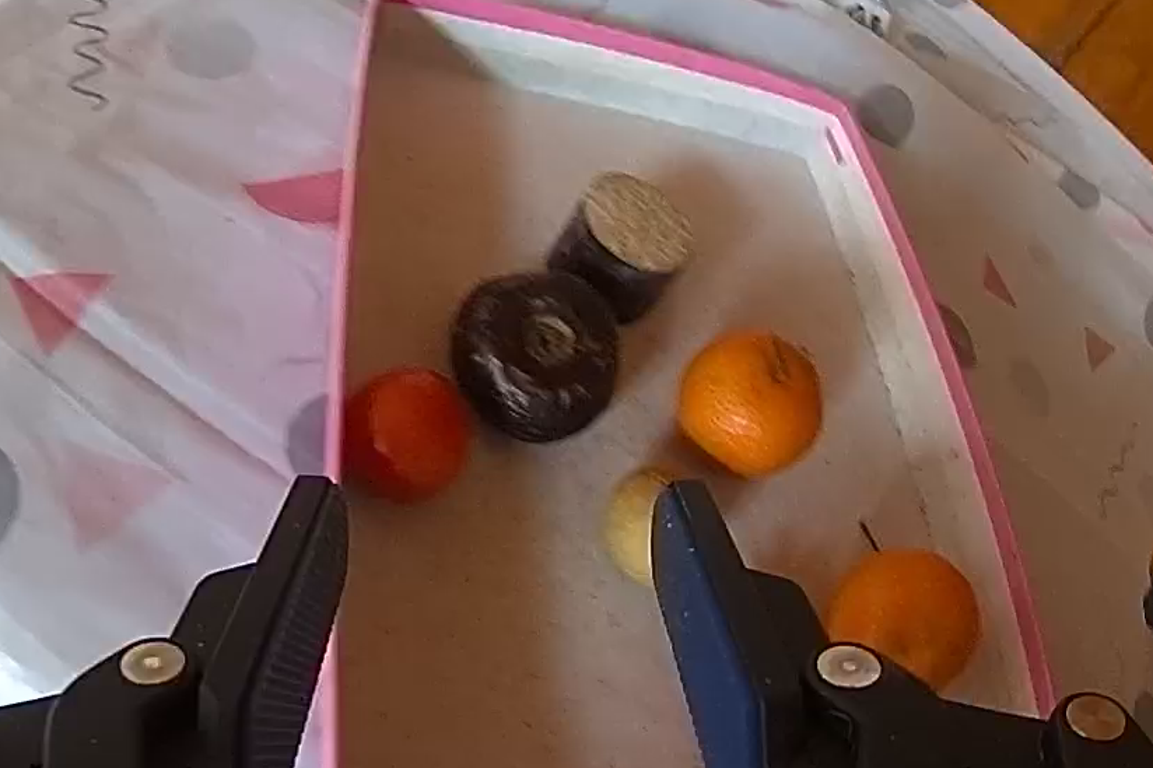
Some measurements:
Someone told to hand over the right one of the small yellow fruit @ x=630, y=507 and the small red fruit @ x=405, y=437, as seen in this photo, gives the small yellow fruit @ x=630, y=507. Was that wrong? no
To guide a person at the camera from the small red fruit @ x=405, y=437 to the small yellow fruit @ x=630, y=507, do I say go left or right? right
